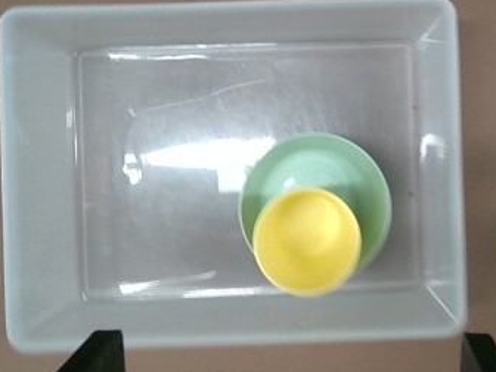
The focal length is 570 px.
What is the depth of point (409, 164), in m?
0.500
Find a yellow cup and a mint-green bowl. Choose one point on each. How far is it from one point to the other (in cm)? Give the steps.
Yellow cup: at (306, 233), depth ≈ 42.5 cm
Mint-green bowl: at (319, 160), depth ≈ 49.6 cm
Difference across the image ≈ 5.4 cm
Depth difference = 49.6 − 42.5 = 7.1 cm
Total distance = √(difference across the image² + depth difference²) = √(5.4² + 7.1²) = 8.9 cm
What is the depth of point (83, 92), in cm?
49.5
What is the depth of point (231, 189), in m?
0.498
